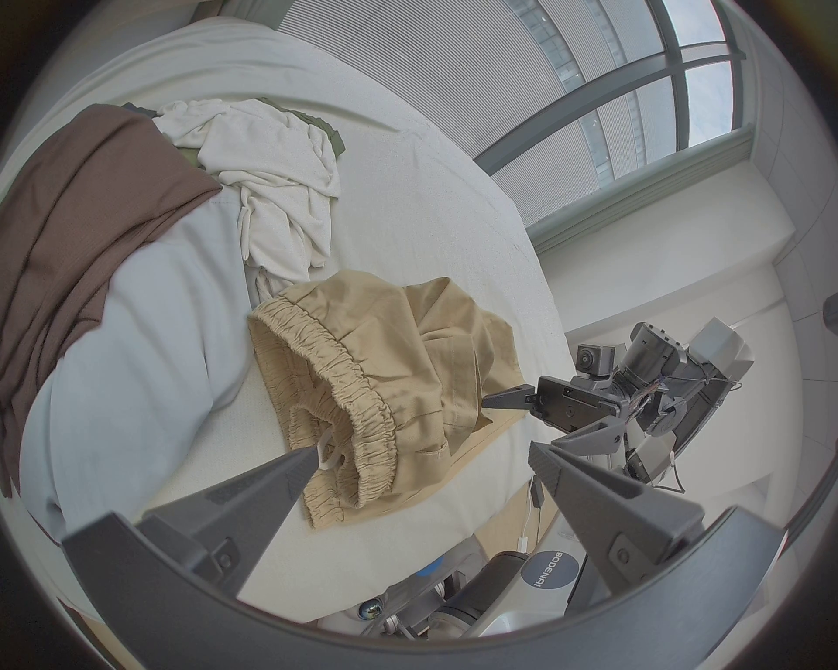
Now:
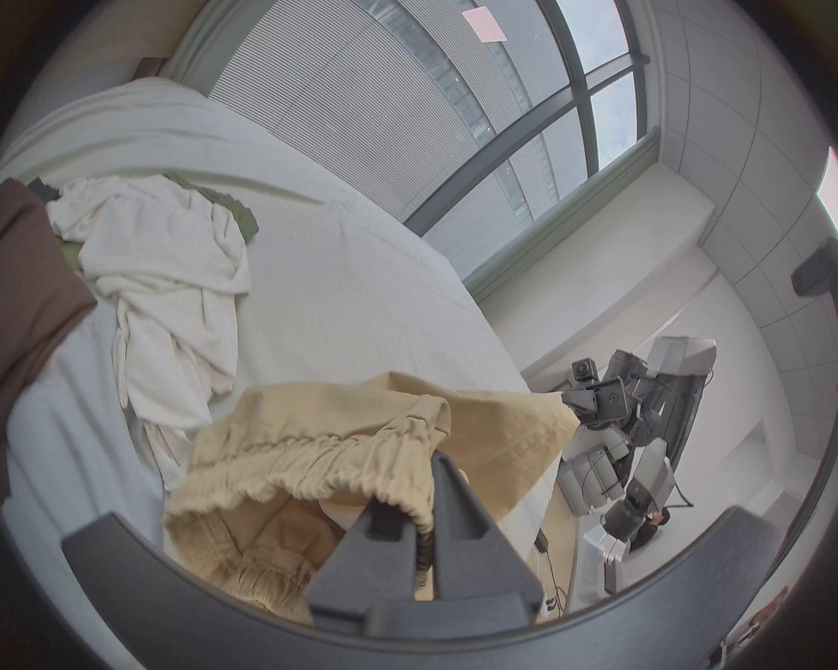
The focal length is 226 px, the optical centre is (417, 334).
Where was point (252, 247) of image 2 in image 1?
[339, 163]
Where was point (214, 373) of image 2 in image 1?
[314, 250]
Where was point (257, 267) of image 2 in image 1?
[344, 180]
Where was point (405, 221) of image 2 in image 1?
[476, 157]
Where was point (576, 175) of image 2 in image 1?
[665, 145]
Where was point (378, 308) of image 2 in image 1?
[442, 231]
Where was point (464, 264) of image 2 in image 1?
[533, 211]
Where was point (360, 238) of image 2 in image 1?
[431, 167]
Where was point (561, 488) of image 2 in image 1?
hidden
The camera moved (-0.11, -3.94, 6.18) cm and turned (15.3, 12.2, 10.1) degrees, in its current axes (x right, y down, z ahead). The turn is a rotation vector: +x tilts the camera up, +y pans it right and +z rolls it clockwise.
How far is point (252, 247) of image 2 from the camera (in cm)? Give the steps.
Same point in image 1: (339, 163)
Lens distortion: too large to triangulate
Depth ≈ 26.0 cm
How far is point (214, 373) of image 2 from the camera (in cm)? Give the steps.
Same point in image 1: (314, 250)
Lens distortion: too large to triangulate
Depth ≈ 14.1 cm
